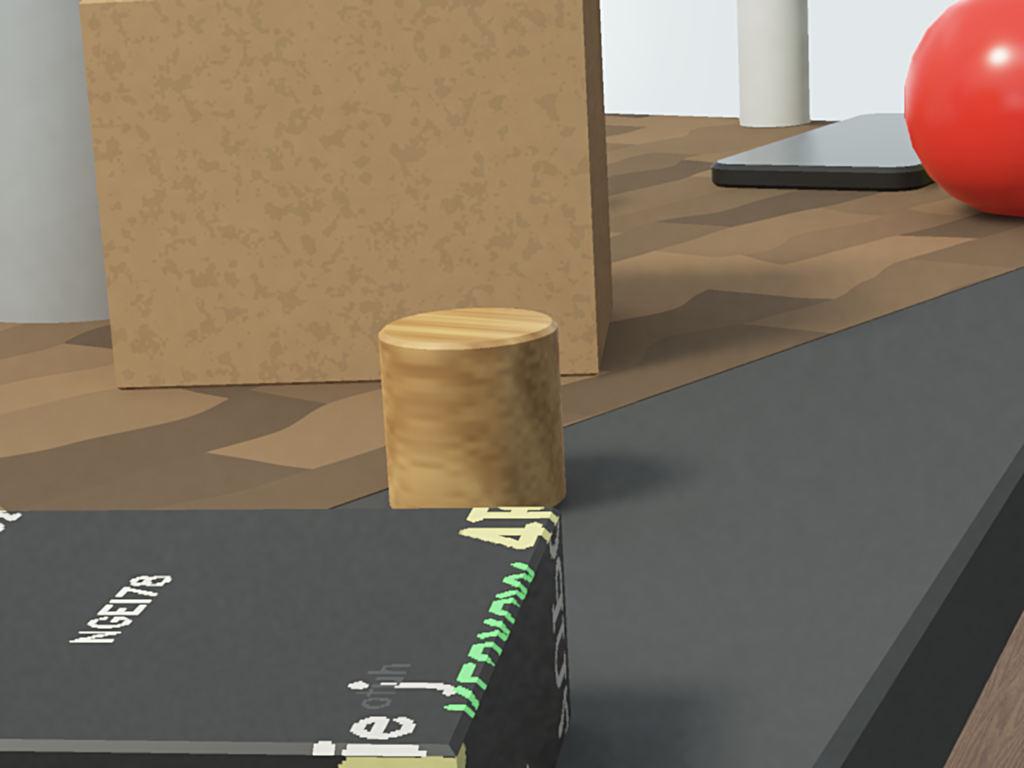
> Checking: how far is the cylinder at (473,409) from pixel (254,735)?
6.0 in.
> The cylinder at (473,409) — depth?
13.1 in.
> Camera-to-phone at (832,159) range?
27.5 in.
